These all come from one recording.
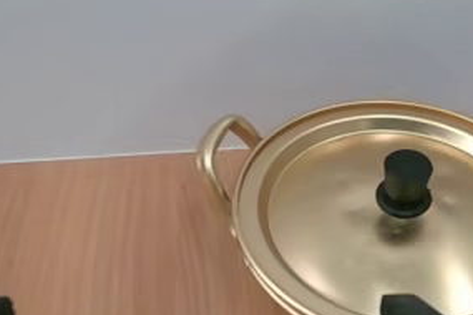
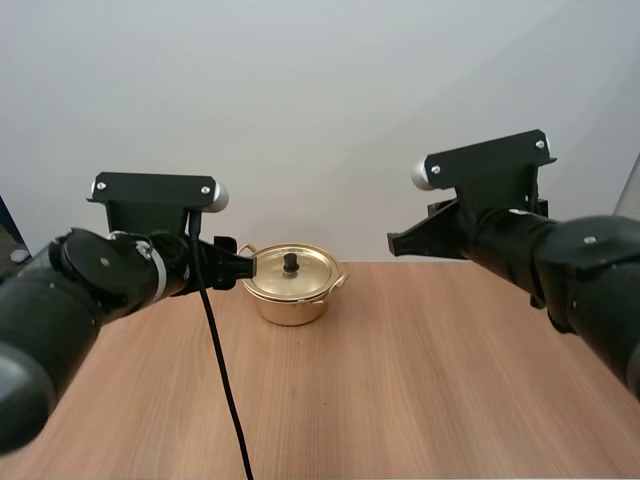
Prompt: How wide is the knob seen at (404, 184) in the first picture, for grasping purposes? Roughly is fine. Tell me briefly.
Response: Just about 2 centimetres.

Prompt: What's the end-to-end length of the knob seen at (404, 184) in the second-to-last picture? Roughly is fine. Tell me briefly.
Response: I'd put the knob seen at (404, 184) in the second-to-last picture at 3 centimetres.

